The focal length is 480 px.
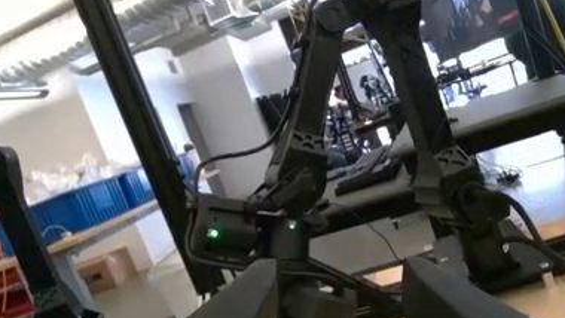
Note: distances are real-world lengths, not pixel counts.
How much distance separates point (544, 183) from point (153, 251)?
12.788 ft

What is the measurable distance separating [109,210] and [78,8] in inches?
78.95

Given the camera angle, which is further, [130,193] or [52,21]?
[52,21]

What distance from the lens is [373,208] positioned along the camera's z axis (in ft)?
3.423

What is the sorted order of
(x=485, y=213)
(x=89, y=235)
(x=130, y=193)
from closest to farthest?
1. (x=485, y=213)
2. (x=89, y=235)
3. (x=130, y=193)

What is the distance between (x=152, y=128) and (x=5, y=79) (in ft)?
15.797

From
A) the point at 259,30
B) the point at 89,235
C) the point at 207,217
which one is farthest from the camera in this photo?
the point at 259,30

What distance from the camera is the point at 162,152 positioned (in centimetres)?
64.9

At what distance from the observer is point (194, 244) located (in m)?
0.500

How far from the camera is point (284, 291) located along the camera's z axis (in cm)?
48.2

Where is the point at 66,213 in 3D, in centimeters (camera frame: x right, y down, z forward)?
(-102.6, 26.2, 229.9)

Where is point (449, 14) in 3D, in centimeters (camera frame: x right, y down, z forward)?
(40.8, -35.0, 117.5)

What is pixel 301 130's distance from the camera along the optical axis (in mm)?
528

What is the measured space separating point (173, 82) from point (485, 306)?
571.2 cm

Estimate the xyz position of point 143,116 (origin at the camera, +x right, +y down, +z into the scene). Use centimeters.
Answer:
(-18.3, -5.5, 64.8)

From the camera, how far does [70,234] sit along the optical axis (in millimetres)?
2286

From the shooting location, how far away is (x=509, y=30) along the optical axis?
36.32 inches

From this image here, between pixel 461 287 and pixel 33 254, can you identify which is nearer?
pixel 461 287

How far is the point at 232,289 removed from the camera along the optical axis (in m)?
0.086

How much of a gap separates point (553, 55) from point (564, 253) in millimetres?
908

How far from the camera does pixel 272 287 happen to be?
88mm

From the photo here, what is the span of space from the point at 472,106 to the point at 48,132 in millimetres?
4475

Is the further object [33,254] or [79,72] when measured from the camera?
[79,72]
